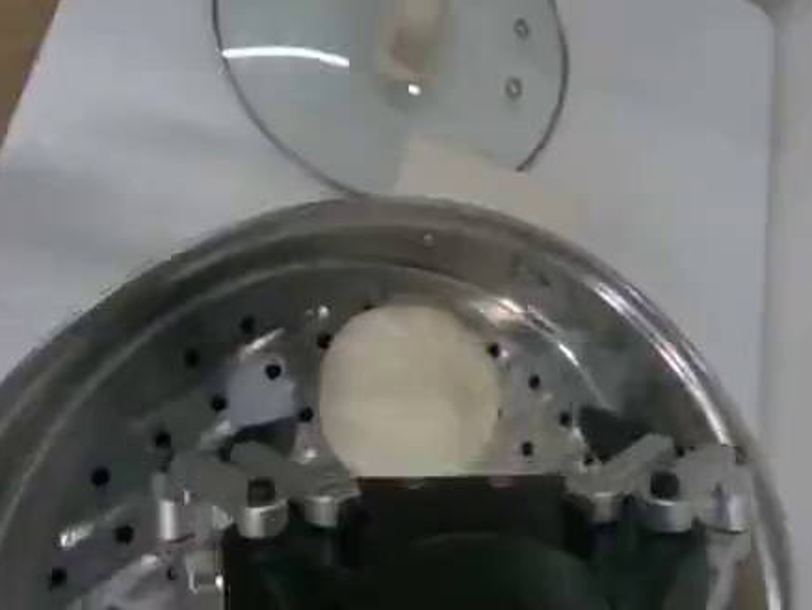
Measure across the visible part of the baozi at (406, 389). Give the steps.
Physical size: about 7.2 cm
Opposite edges: (318, 389), (500, 389)
Apparent size = 500 - 318 = 182 px
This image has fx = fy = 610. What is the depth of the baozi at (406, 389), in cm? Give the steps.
Distance from the camera = focal length * physical size / apparent size = 610 * 7.2 / 182 = 24.1 cm
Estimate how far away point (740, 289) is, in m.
0.525
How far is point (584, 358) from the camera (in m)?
0.277
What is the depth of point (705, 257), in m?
0.521
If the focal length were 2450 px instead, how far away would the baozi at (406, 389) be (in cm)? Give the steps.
Distance from the camera = focal length * physical size / apparent size = 2450 * 7.2 / 182 = 96.9 cm
